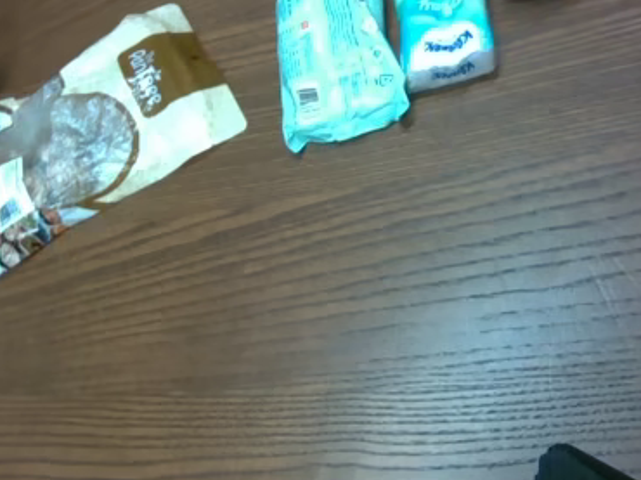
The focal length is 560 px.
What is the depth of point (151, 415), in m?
0.337
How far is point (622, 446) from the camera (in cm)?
23.7
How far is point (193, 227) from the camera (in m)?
0.378
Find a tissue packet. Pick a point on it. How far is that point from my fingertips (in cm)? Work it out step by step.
Where the fingertips would meet: at (265, 470), depth ≈ 9.5 cm
Tissue packet: at (447, 42), depth ≈ 31.8 cm
Ahead = object depth - fingertip depth = 31.8 - 9.5 = 22.3 cm
Right of the fingertips ≈ 10.3 cm
Down from the fingertips ≈ -16.1 cm
Distance = √(ahead² + right² + down²) = √(22.3² + 10.3² + (-16.1)²) = 29.4 cm
